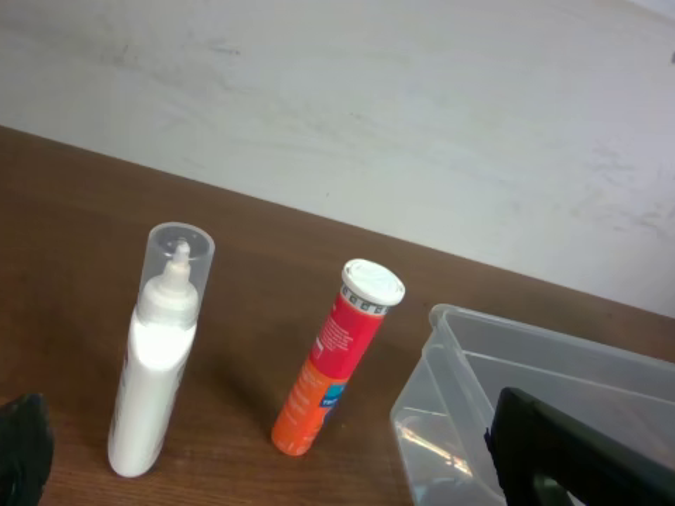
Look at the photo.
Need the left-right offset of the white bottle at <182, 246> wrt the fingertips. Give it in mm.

Left by 40 mm

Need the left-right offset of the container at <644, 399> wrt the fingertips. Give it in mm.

Right by 294 mm

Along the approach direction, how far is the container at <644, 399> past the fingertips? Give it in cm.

20.2 cm

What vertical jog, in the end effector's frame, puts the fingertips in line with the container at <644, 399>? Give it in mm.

Down by 190 mm

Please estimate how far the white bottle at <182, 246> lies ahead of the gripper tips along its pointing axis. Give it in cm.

11.0 cm

